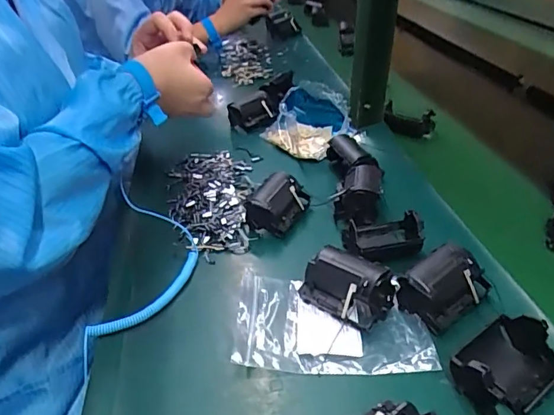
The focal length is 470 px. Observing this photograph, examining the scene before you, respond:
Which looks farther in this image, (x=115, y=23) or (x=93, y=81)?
(x=115, y=23)

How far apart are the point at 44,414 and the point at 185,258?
0.214m

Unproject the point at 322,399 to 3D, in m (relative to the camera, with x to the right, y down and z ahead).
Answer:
(0.032, 0.136, 0.329)

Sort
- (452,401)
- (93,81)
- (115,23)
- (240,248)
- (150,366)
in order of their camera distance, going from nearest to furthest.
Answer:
(452,401) → (150,366) → (93,81) → (240,248) → (115,23)

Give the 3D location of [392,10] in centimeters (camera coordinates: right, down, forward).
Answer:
(14.3, -24.5, 58.0)

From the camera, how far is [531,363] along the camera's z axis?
33.4 cm

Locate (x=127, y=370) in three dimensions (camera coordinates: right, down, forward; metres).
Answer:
(-0.114, 0.125, 0.357)

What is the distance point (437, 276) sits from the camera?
0.376 meters

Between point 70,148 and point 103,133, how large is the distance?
32mm

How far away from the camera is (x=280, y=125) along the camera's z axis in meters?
0.677

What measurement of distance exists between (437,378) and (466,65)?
1.265m

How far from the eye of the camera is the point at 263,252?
46.9 centimetres

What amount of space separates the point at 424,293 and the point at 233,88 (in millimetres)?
652

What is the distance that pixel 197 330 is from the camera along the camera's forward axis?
386 mm

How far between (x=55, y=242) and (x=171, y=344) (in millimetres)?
125

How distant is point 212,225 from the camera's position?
49.6 cm

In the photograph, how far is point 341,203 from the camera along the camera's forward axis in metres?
0.501

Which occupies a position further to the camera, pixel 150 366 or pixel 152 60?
pixel 152 60

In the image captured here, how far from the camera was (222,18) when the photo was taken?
117.7 cm

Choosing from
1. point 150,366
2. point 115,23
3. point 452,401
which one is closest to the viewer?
point 452,401

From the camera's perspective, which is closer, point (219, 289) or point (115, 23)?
point (219, 289)

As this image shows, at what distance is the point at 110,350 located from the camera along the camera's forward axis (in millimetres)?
374

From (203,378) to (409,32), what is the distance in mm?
1294
